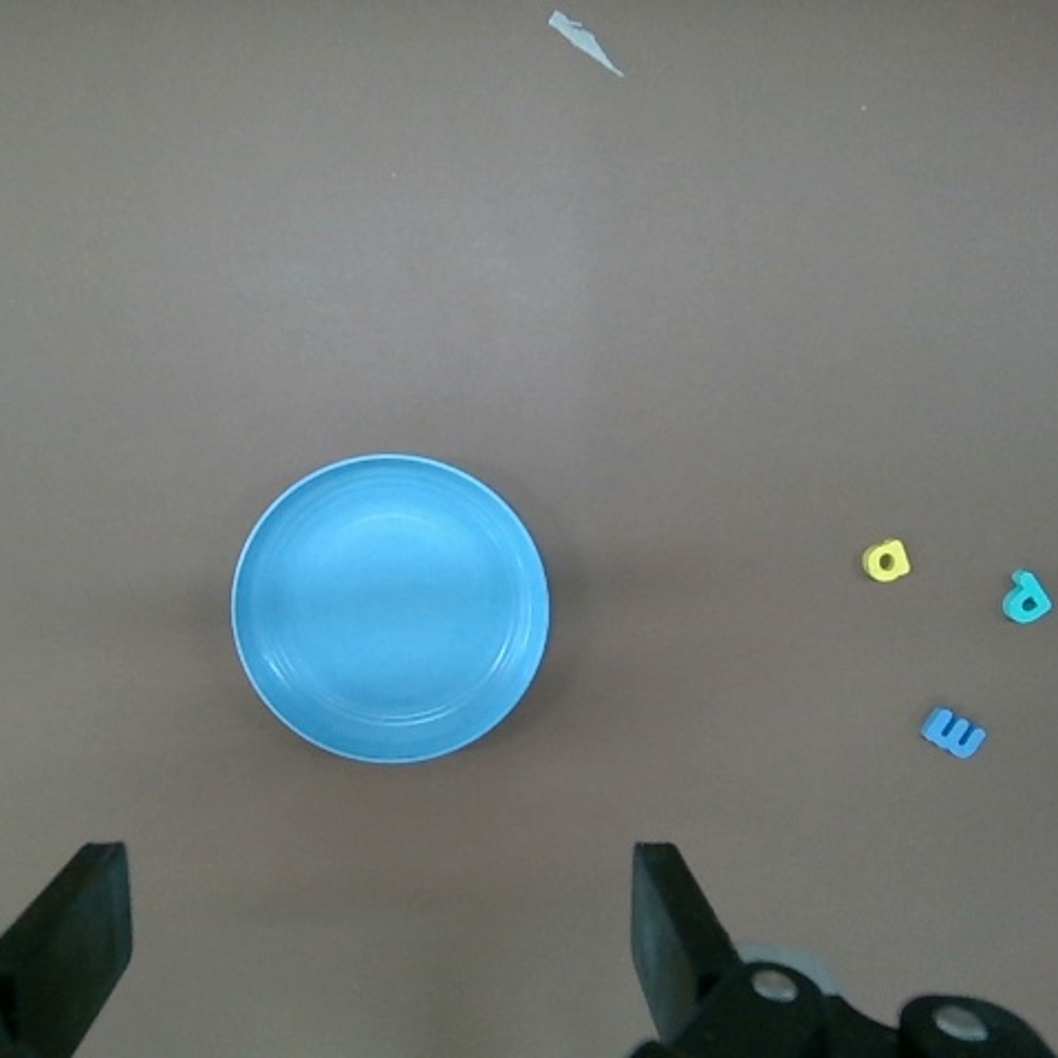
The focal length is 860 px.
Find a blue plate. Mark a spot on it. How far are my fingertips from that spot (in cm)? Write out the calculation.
Where the fingertips would meet: pixel (383, 861), depth ≈ 16.4 cm
Blue plate: pixel (389, 578), depth ≈ 54.5 cm
Ahead = object depth - fingertip depth = 54.5 - 16.4 = 38.1 cm
Right of the fingertips ≈ -2.0 cm
Down from the fingertips ≈ -3.7 cm
Distance = sqrt(ahead^2 + right^2 + down^2) = sqrt(38.1^2 + (-2.0)^2 + (-3.7)^2) = 38.3 cm
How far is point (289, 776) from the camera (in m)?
0.571
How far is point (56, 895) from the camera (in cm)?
12.9
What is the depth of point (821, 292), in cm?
52.5
